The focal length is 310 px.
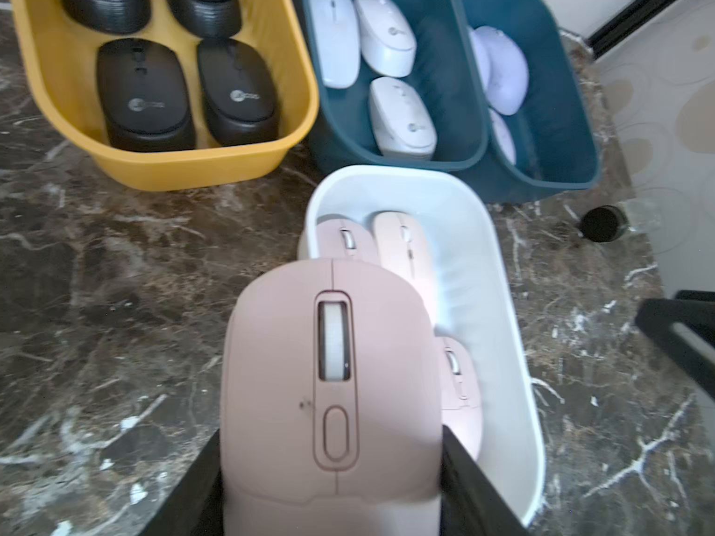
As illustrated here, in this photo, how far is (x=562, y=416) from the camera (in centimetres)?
35.5

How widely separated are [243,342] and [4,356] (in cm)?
20.1

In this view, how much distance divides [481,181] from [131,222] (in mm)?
316

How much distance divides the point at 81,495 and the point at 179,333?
0.320ft

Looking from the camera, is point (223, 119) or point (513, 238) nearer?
point (223, 119)

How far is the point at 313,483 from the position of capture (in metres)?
0.067

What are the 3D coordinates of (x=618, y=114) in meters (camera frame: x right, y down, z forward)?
(0.466, -0.260, 0.615)

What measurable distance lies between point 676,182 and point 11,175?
2.678 ft

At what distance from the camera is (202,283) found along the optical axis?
0.722 feet

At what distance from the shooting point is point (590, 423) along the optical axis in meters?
0.371

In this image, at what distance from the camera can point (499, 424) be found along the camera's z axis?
26.1 cm

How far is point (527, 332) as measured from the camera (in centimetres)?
35.8

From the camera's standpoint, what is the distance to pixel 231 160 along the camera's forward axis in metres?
0.190

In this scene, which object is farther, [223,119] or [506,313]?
[506,313]

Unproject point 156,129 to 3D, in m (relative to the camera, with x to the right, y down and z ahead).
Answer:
(-0.135, -0.087, 0.197)

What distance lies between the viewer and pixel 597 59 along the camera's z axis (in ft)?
2.071

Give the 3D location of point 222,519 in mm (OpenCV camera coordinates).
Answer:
(-28, 49, 62)

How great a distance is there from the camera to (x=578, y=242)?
0.436m

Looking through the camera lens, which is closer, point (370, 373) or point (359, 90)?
point (370, 373)

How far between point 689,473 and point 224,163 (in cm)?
62.2

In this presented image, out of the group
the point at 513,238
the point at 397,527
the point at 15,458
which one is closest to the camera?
the point at 397,527

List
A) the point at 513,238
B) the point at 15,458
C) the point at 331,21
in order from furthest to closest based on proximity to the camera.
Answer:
the point at 513,238, the point at 331,21, the point at 15,458

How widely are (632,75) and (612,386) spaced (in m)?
0.519
